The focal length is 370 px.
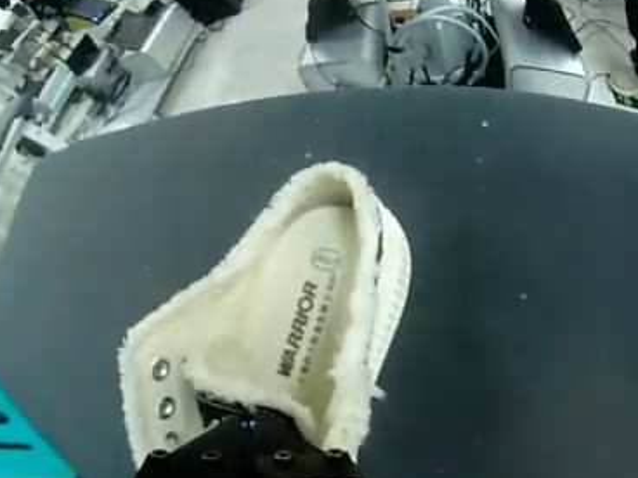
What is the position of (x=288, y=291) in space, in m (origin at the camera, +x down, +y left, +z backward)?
(0.026, 0.015, -0.182)

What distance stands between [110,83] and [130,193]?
1.988 metres

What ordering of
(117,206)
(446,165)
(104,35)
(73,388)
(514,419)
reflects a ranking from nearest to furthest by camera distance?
(514,419)
(446,165)
(73,388)
(117,206)
(104,35)

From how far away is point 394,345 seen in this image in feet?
0.618

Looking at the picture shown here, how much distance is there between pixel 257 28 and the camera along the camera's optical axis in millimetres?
1652

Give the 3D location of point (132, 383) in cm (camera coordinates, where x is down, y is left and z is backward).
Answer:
(5.5, 7.0, -11.9)

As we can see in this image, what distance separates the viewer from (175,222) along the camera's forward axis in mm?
285

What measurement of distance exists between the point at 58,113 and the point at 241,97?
197.0 cm

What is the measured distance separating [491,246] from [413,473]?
12.6 centimetres

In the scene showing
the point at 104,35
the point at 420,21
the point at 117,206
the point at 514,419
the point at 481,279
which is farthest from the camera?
the point at 104,35

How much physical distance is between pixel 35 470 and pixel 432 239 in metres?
0.362

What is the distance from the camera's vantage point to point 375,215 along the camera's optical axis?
0.549ft

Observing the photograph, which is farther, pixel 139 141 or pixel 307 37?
pixel 307 37

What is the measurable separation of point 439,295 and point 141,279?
23.0cm

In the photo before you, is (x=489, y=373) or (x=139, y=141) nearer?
(x=489, y=373)

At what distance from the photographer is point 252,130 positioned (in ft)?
0.953

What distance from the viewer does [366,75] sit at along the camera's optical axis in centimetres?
92.4

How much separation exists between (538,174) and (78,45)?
2.384 metres

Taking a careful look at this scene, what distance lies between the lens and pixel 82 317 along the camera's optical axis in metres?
0.294

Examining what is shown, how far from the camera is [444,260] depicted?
196 mm

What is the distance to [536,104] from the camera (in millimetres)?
206

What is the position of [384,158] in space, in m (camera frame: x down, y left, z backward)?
(-0.053, -0.043, -0.234)

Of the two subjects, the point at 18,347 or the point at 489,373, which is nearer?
the point at 489,373
